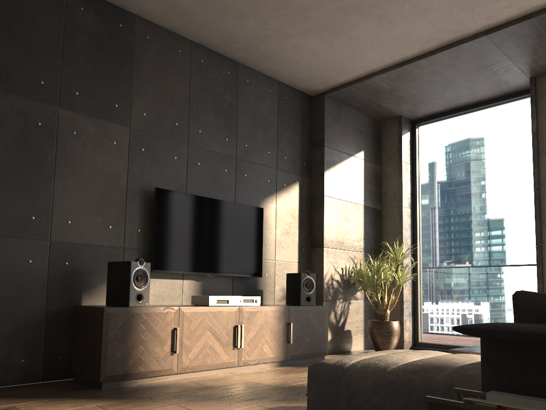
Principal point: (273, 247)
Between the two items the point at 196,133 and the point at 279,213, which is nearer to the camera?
the point at 196,133

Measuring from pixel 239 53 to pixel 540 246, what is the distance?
12.0 ft

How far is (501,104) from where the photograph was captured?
552 cm

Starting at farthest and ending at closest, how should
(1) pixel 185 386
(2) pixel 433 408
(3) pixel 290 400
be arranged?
(1) pixel 185 386
(3) pixel 290 400
(2) pixel 433 408

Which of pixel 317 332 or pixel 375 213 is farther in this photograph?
pixel 375 213

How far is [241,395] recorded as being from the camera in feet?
10.1

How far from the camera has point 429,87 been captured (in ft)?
17.4

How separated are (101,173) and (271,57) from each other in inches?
85.4

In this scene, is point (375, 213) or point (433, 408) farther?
point (375, 213)

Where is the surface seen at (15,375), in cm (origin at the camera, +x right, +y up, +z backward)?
(-179, -88, -326)

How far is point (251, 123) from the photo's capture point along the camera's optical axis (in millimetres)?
4969

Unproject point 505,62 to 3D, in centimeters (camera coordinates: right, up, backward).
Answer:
(233, 186, -472)

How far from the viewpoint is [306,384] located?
138 inches

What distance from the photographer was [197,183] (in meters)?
4.44

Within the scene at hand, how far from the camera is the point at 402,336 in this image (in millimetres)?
5869

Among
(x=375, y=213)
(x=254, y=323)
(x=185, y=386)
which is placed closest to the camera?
(x=185, y=386)

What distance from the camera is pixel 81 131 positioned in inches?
145

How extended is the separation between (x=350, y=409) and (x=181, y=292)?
2.49 m

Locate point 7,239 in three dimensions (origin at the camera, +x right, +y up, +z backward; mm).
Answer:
(-1848, 61, -3281)

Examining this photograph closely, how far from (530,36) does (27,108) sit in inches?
168

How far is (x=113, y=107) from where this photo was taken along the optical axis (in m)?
3.89

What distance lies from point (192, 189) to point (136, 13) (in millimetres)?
1575

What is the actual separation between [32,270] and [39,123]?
1083 mm
